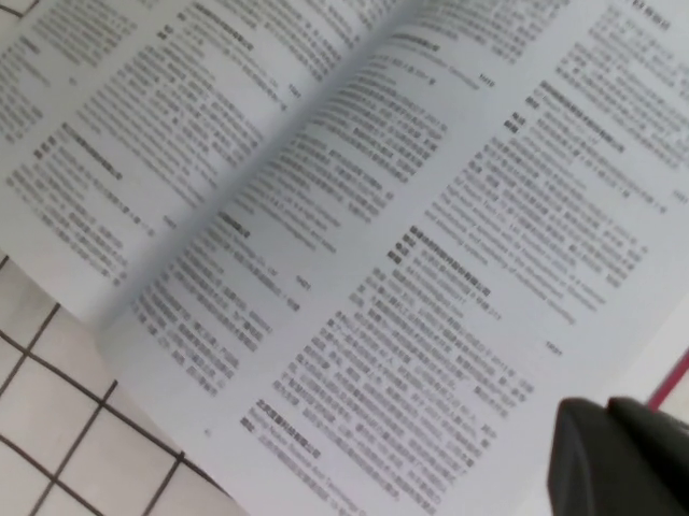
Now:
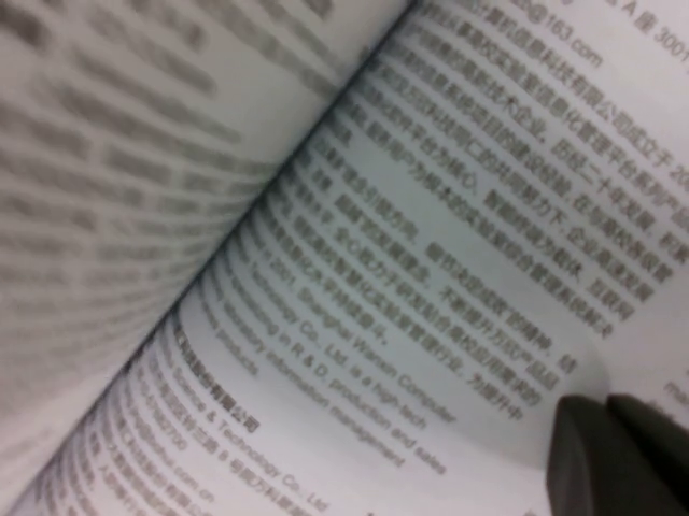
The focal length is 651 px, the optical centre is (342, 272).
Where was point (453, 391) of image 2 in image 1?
[358, 241]
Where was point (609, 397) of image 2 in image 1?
on the gripper
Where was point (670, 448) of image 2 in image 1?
on the gripper
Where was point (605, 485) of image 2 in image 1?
on the gripper
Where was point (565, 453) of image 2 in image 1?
on the gripper
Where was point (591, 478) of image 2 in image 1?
on the gripper
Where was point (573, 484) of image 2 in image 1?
on the gripper
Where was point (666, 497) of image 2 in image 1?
on the gripper
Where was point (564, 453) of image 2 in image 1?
on the gripper
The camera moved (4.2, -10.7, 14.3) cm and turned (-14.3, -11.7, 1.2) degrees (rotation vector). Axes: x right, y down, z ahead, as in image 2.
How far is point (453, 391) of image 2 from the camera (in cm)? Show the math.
In image 1: (358, 241)
Lens distortion: small
Corrected for the turn = (358, 241) rotated by (14.3, 11.7, -1.2) degrees = (496, 67)
Shift in y = 67 - 391 = -324 px
Pixels from centre = 67 - 272 = -205 px
Depth = (focal length * move down - pixels from centre * move ahead) / shift = (651 * (-10.7) - (-205) * 14.3) / (-324) = (-6965.7 - (-2931.5)) / (-324) = -4034.2 / (-324) = 12.5 cm
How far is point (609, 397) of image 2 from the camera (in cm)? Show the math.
In image 1: it moves with the camera, so can't triangulate
Depth ~ 11.5 cm
